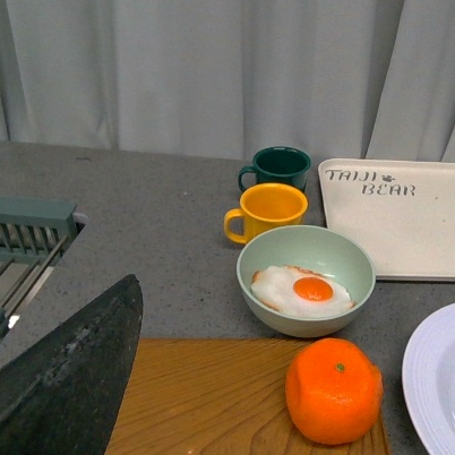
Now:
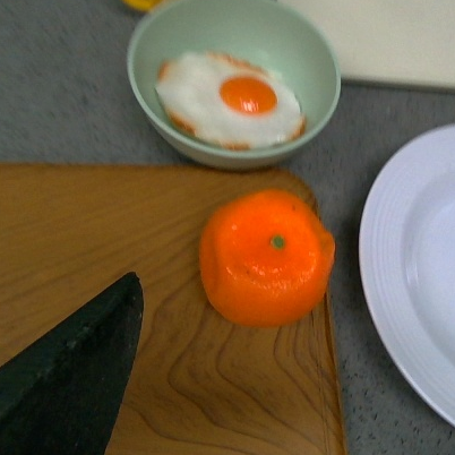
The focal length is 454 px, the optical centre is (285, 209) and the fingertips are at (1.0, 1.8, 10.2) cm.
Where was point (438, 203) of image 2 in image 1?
out of view
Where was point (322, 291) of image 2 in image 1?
[375, 406]
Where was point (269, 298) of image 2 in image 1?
[337, 406]
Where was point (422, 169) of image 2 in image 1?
[445, 331]
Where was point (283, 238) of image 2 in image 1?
[343, 364]
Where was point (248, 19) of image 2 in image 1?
[310, 243]
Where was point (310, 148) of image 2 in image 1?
[361, 326]
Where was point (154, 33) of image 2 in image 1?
[250, 253]
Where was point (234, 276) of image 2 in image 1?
[311, 391]
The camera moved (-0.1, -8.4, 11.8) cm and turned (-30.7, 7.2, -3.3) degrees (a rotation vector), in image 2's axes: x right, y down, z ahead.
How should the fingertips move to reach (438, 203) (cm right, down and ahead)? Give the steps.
Match in image 1: out of view, so can't triangulate
Depth by eye ≈ 31.6 cm
Right of the camera = (x - centre x) * depth / focal length = (438 - 285) * 31.6 / 454 = 10.6 cm
Down from the camera = (y - centre y) * depth / focal length = (203 - 209) * 31.6 / 454 = -0.4 cm
From the fingertips = (right, down, depth) - fingertips = (10.6, -0.4, 31.6) - (1.0, 1.8, 10.2) = (9.6, -2.2, 21.4) cm
Would the fingertips close on that exact spot? no
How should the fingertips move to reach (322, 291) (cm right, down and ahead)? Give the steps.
Match in image 1: (375, 406)
Lens distortion: small
Corrected for the turn = (375, 406) rotated by (30.7, -7.2, 3.3) degrees = (307, 153)
Parallax in y = 153 - 291 = -138 px
Pixels from centre = 153 - 209 = -56 px
Depth = (focal length * move down - pixels from centre * move ahead) / parallax = (454 * (-8.4) - (-56) * 11.8) / (-138) = (-3813.6 - (-660.8)) / (-138) = -3152.8 / (-138) = 22.8 cm
Right of the camera = (x - centre x) * depth / focal length = (322 - 285) * 22.8 / 454 = 1.9 cm
Down from the camera = (y - centre y) * depth / focal length = (291 - 209) * 22.8 / 454 = 4.1 cm
From the fingertips = (right, down, depth) - fingertips = (1.9, 4.1, 22.8) - (1.0, 1.8, 10.2) = (0.9, 2.3, 12.6) cm
Would the fingertips close on that exact spot? no
